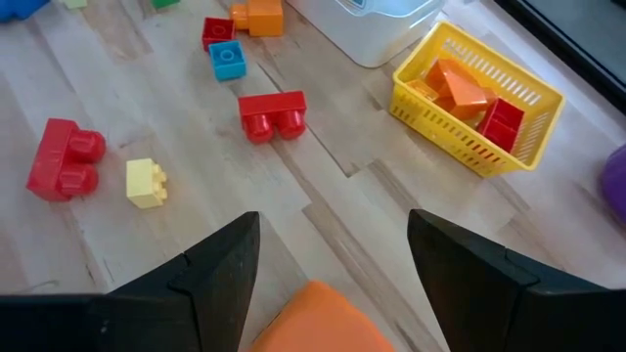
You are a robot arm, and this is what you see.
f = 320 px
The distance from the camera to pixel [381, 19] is 312 mm.
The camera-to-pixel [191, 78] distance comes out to 338 mm.
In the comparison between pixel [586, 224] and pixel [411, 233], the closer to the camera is pixel [411, 233].
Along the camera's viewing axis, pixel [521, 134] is 334 mm out.
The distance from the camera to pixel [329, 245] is 288 mm.
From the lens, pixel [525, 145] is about 311 mm away.
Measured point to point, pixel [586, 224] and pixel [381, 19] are 300 mm apart.
